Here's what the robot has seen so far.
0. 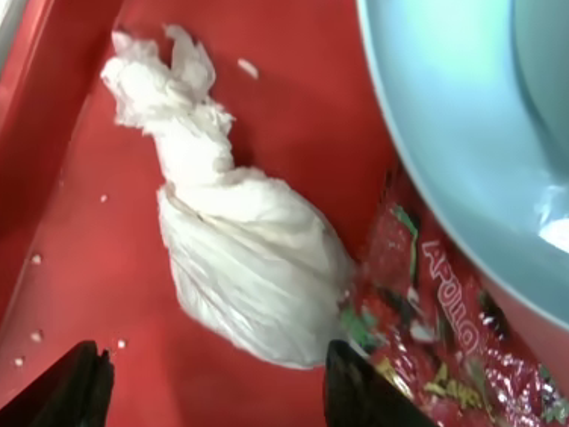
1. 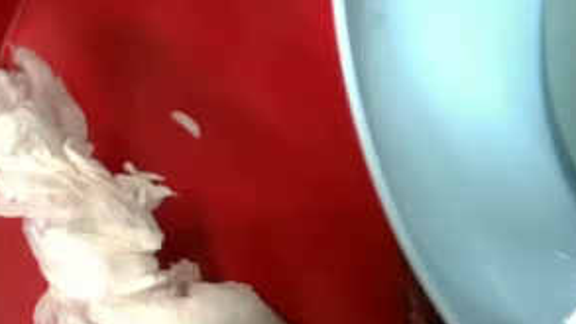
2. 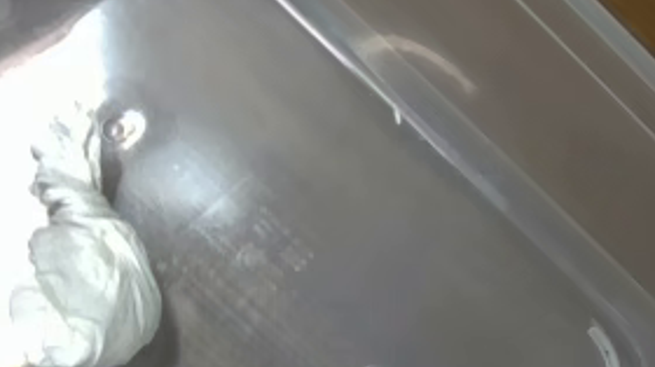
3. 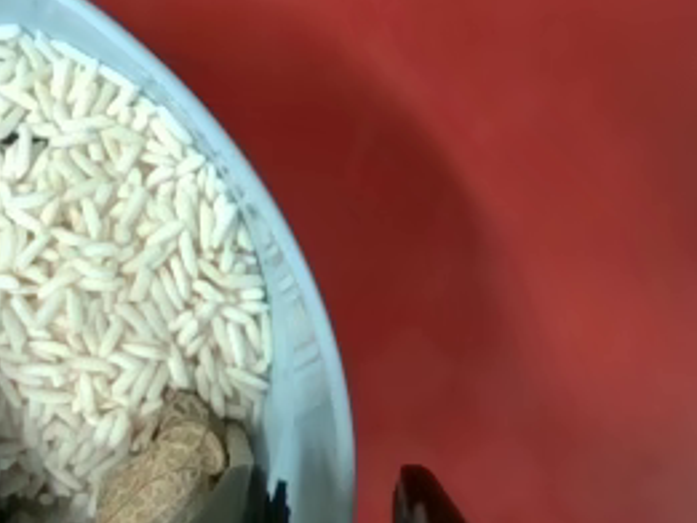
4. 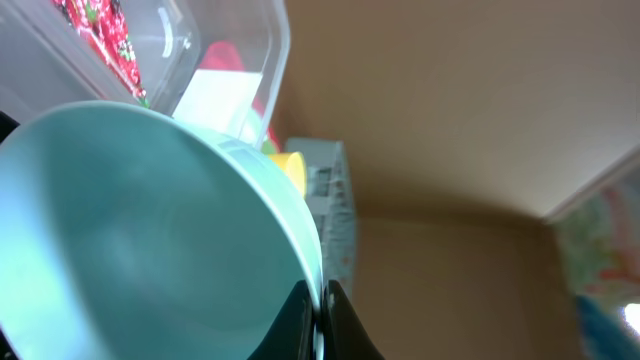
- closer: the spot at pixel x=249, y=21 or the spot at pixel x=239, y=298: spot at pixel x=239, y=298
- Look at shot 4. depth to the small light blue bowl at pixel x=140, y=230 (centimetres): 13
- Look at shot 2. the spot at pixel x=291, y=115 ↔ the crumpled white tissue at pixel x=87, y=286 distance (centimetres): 10
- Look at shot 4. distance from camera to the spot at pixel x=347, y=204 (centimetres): 88
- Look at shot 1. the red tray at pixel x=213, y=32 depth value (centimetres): 11
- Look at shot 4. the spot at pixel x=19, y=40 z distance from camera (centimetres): 17
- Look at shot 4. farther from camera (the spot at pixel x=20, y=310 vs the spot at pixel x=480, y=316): spot at pixel x=480, y=316
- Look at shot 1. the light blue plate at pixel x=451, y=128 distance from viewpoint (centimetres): 11
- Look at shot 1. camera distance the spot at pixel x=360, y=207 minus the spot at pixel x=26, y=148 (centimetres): 3
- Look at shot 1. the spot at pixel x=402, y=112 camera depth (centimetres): 11
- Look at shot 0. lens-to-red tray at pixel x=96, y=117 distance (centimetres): 11
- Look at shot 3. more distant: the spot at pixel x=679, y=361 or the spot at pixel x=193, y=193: spot at pixel x=679, y=361
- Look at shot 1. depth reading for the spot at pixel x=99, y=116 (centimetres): 10
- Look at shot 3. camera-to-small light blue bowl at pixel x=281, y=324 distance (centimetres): 12
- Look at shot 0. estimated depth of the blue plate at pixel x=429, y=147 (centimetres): 11
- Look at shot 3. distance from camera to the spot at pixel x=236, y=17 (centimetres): 12
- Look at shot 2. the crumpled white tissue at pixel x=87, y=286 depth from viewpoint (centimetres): 22
